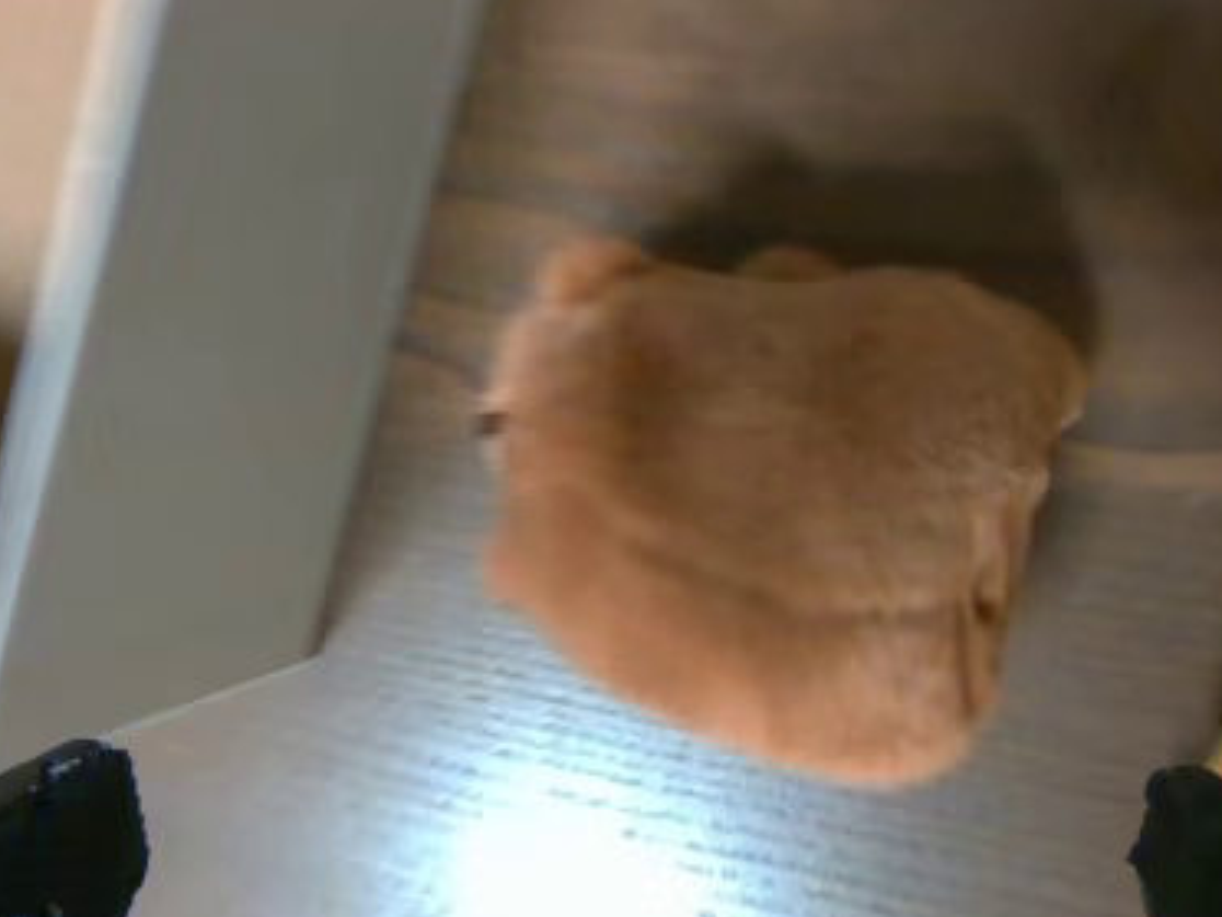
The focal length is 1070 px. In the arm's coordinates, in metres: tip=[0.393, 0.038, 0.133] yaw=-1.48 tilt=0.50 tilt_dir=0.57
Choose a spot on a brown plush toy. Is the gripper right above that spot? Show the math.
Brown plush toy: at (776, 432)
Spot straight below the gripper: (740, 691)
Error right in the image ≈ 0.006 m
Error up in the image ≈ 0.039 m
Image right, in the arm's axes = (cos(yaw), sin(yaw)) = (cos(-1.48), sin(-1.48)) = (0.091, -0.996)
Image up, in the arm's axes = (-sin(yaw), cos(yaw)) = (0.996, 0.091)
Move = error right * image right + error up * image up = 0.006 * (0.091, -0.996) + 0.039 * (0.996, 0.091) = (0.039, -0.002) m
Goal = tip + move = (0.393, 0.038) + (0.039, -0.002) = (0.432, 0.036) m
Distance to move = sqrt(0.039^2 + (-0.002)^2) = 0.039 m
Lined up (within 0.02 m)? 0.039 >= 0.02, so no
